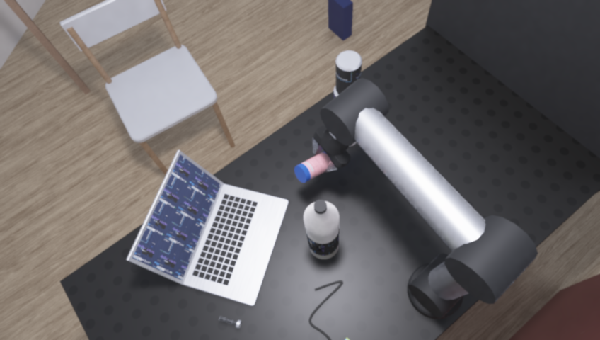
- how far between the bottle @ (322, 229) and the can @ (347, 69)
Measure in meters. Use a full sentence.
- The straight-line distance between the bottle @ (322, 229) and the can @ (347, 69) is 0.40 m.
- Distance of the can @ (347, 69) from the lens? Measure in meters. Use a full sentence.
- The z-distance from the camera to the can @ (347, 69) is 1.08 m.
- What depth does the camera see the bottle @ (322, 229) at? Measure in meters. Use a full sentence.
- By my estimate, the bottle @ (322, 229) is 1.04 m from the camera.
- Which object lies further away from the lens, pixel (207, 280) or pixel (71, 270)? Use a full sentence.
- From the camera's viewpoint, the farther of pixel (207, 280) and pixel (71, 270) is pixel (71, 270).
- In this picture, how far from the camera is pixel (233, 204)? Measure in meters. Tell me briefly.
- Pixel (233, 204) appears at a camera distance of 1.34 m.
- what depth is pixel (211, 123) at
Measure in meters. Use a full sentence.
- From the viewpoint of this photo, pixel (211, 123) is 2.54 m away.
